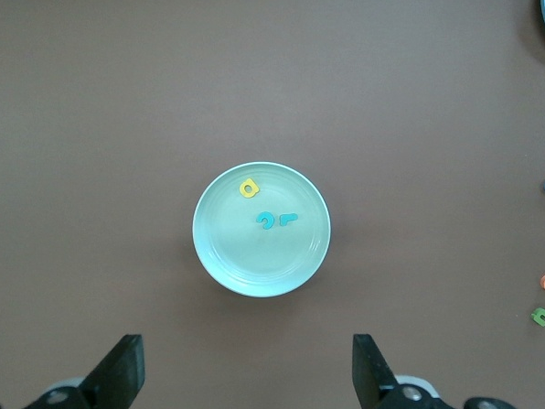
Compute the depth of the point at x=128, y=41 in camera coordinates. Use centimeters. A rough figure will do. 50 cm
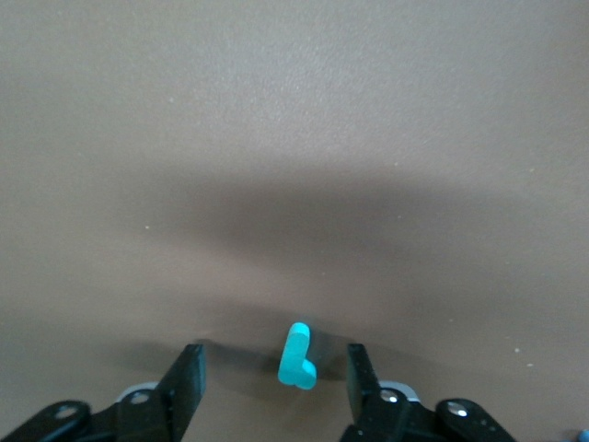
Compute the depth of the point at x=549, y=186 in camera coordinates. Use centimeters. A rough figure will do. 13 cm
